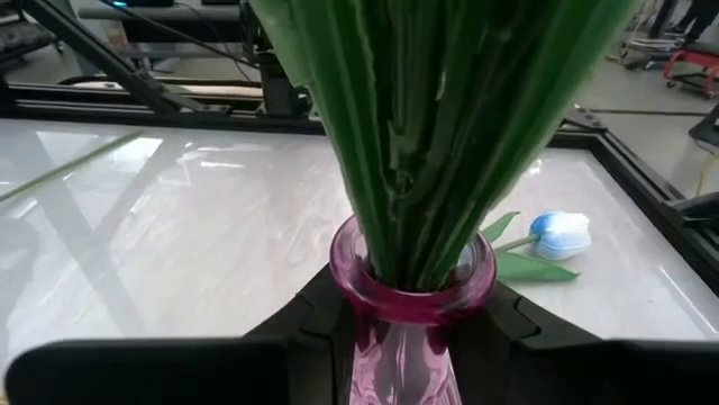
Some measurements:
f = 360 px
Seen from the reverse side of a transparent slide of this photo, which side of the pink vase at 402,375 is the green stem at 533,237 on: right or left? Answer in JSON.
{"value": "left"}
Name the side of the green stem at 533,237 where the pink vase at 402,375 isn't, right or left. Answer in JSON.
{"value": "right"}
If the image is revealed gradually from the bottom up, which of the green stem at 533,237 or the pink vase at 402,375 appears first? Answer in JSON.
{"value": "the pink vase"}
